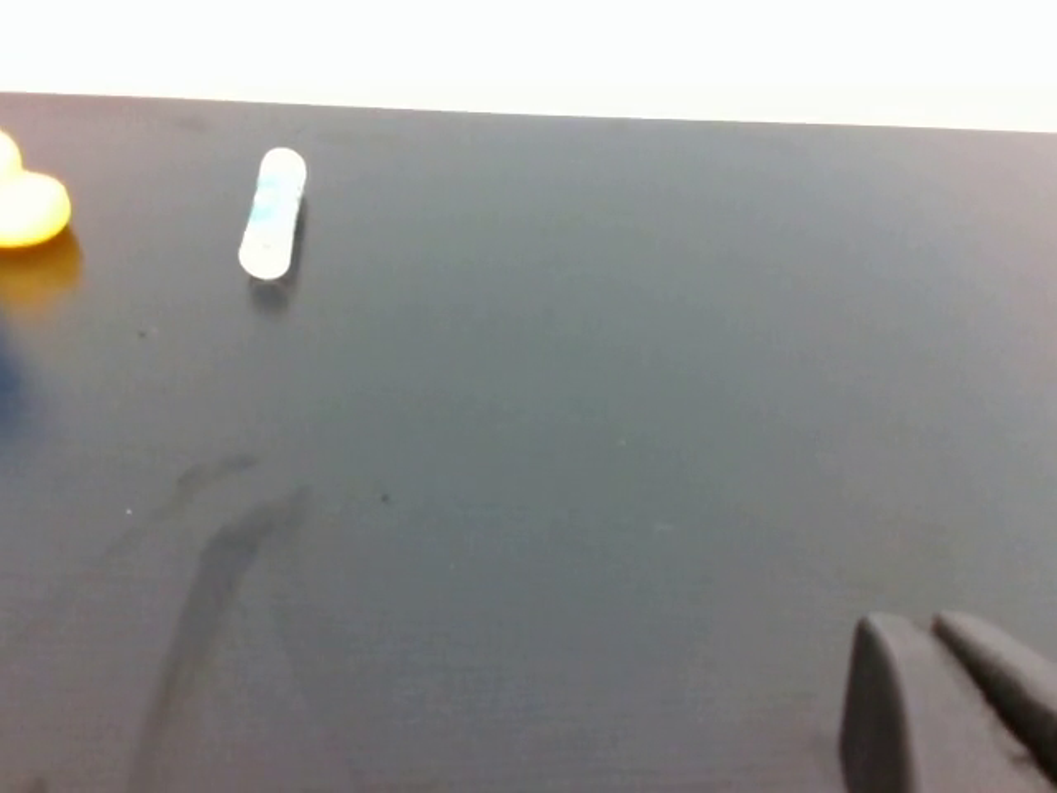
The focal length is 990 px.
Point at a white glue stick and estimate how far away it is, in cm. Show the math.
Pixel: (266, 251)
Edges: (251, 208), (296, 219)
Apparent span = √((296 - 251)² + (219 - 208)²) = 46 px
Real span ≈ 2.0 cm
Distance from the camera = focal length × real span / apparent span = 990 × 2.0 / 46 = 43.0 cm
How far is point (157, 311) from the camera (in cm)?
40.9
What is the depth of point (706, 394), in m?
0.388
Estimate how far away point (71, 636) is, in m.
0.282
